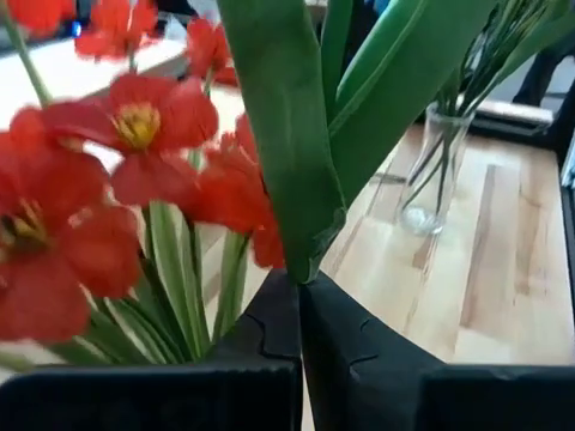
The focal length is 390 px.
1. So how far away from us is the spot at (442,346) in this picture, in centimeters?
Approx. 34.7cm.
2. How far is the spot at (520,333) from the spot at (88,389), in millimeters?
Approx. 412mm.
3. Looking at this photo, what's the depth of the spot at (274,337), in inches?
Approx. 2.6in.
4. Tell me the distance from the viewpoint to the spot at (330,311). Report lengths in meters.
Approx. 0.077m.
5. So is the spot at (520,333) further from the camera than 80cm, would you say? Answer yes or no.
No.
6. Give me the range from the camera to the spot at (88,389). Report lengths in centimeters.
Approx. 3.3cm.
